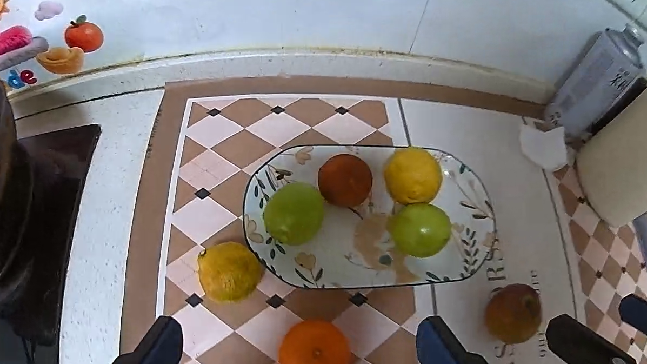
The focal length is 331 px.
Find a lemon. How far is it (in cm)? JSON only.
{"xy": [412, 175], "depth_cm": 31.2}
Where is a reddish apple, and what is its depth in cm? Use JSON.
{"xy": [512, 312], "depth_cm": 27.7}
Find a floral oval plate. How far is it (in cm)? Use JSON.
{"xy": [473, 260], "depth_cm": 32.4}
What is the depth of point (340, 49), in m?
0.40
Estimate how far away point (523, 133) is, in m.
0.41
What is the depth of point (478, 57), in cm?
39.2
